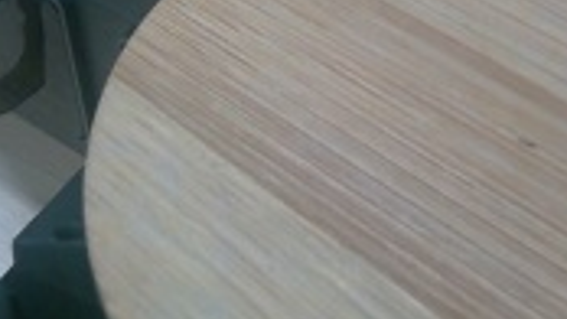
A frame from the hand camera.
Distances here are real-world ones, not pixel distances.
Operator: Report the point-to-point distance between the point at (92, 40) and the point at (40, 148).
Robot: 11.8cm
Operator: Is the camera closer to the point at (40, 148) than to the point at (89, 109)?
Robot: No
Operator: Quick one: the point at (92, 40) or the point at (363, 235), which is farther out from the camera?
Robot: The point at (92, 40)
